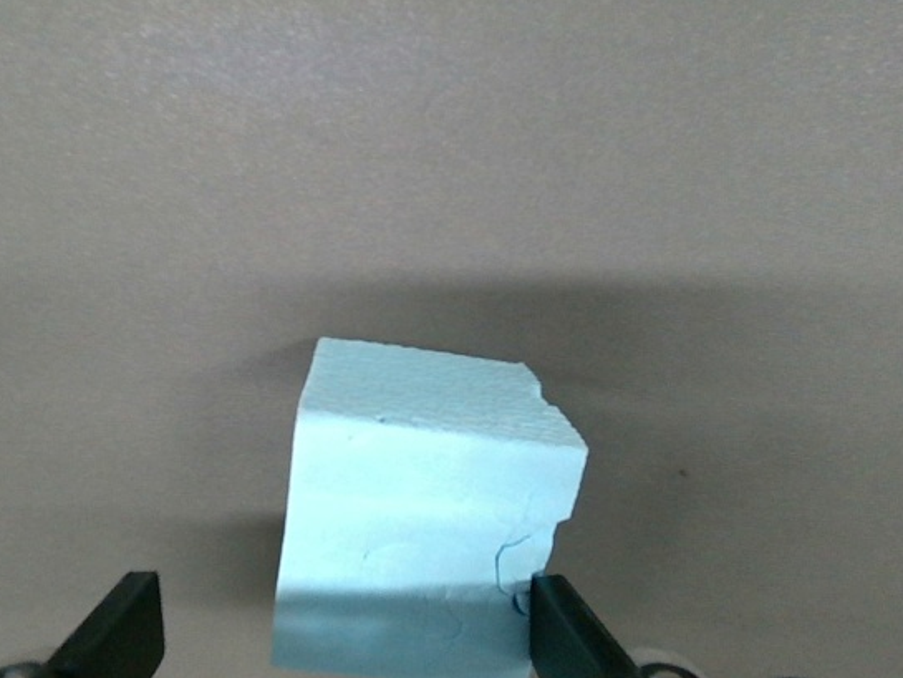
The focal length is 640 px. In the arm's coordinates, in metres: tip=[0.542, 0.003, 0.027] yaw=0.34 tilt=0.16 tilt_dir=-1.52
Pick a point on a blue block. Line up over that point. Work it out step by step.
Blue block: at (436, 469)
Spot straight below the gripper: (350, 611)
Error right in the image ≈ 0.021 m
Error up in the image ≈ 0.048 m
Image right, in the arm's axes = (cos(yaw), sin(yaw)) = (cos(0.34), sin(0.34)) = (0.943, 0.333)
Image up, in the arm's axes = (-sin(yaw), cos(yaw)) = (-0.333, 0.943)
Move = error right · image right + error up · image up = 0.021 · (0.943, 0.333) + 0.048 · (-0.333, 0.943) = (0.004, 0.052) m
Goal = tip + move = (0.542, 0.003) + (0.004, 0.052) = (0.546, 0.055) m
Length of the move = √(0.004² + 0.052²) = 0.052 m
Already lined up (within 0.02 m)? 0.052 ≥ 0.02, so no
